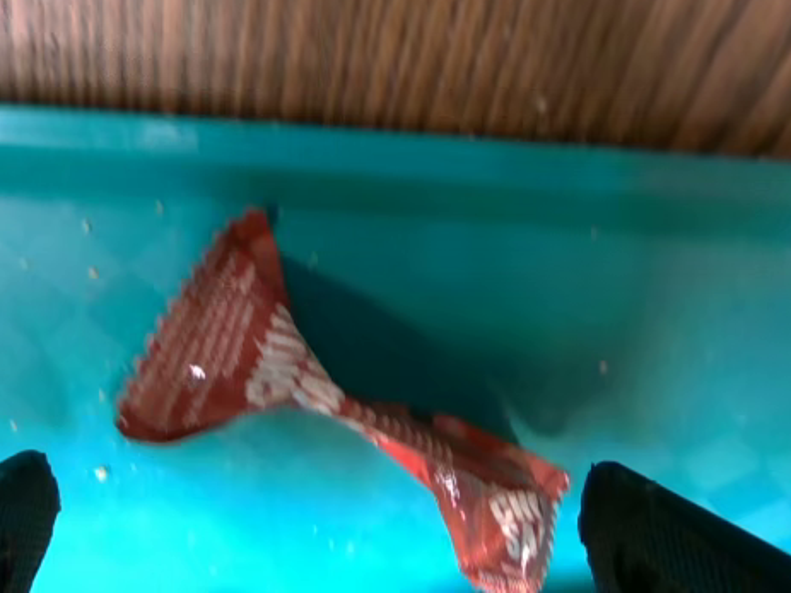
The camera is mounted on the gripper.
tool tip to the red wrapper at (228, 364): 29 mm
